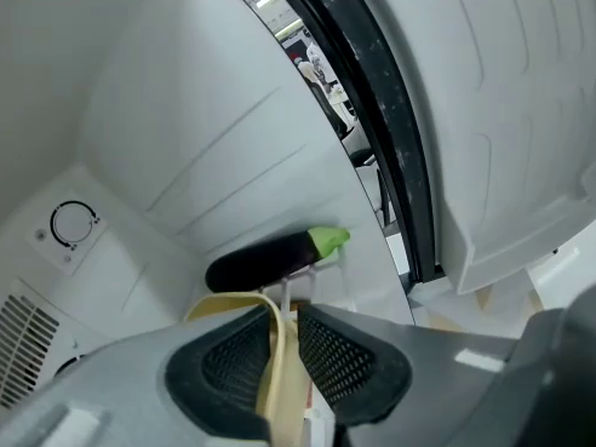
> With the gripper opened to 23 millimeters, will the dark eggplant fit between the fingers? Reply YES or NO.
NO
